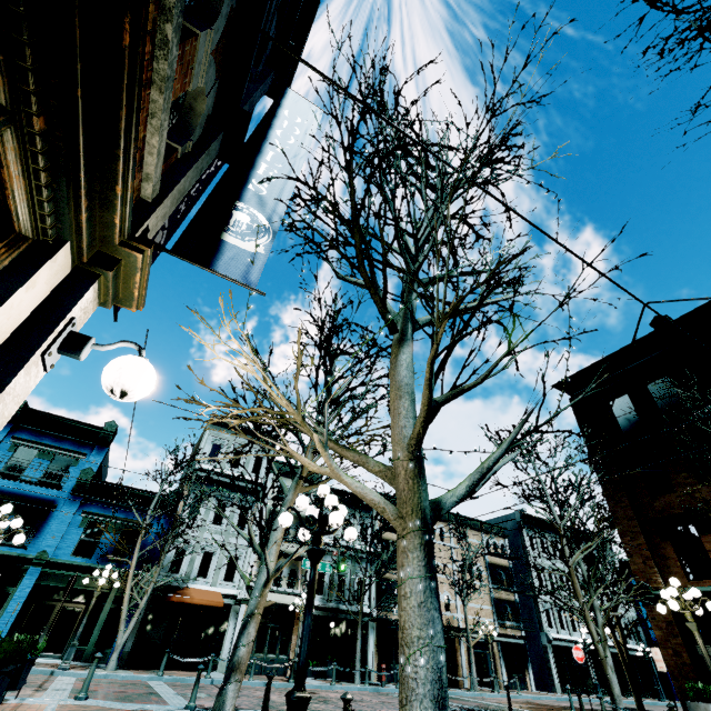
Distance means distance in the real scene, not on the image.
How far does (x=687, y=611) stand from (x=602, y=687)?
31.4m

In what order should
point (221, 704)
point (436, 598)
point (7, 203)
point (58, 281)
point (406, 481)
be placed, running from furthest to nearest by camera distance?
1. point (221, 704)
2. point (406, 481)
3. point (436, 598)
4. point (58, 281)
5. point (7, 203)

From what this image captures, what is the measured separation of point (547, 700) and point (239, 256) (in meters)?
32.7

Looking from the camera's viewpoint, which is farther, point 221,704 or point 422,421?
point 221,704

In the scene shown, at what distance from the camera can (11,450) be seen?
19.8 m

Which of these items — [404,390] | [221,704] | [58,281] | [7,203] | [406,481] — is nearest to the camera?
[7,203]

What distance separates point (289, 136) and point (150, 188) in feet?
10.3

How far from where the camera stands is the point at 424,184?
244 centimetres

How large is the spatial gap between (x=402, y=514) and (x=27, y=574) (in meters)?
23.9

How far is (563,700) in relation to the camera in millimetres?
23500

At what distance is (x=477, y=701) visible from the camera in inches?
709

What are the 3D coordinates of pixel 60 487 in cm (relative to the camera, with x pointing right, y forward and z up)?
(-1613, 1944, -720)

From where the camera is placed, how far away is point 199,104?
363 cm

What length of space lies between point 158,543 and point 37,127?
21473mm

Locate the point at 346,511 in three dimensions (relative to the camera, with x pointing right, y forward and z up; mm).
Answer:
(-173, 6504, -2856)

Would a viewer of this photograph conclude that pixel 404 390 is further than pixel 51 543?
No

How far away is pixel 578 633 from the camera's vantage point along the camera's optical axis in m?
31.9

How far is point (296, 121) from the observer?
573 cm

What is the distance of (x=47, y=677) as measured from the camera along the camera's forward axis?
43.3 feet

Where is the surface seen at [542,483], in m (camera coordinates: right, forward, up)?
(7.94, 15.08, -5.44)

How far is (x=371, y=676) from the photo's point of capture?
22.6 meters

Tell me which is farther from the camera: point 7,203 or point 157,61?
point 157,61

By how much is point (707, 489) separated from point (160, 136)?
19.8 meters
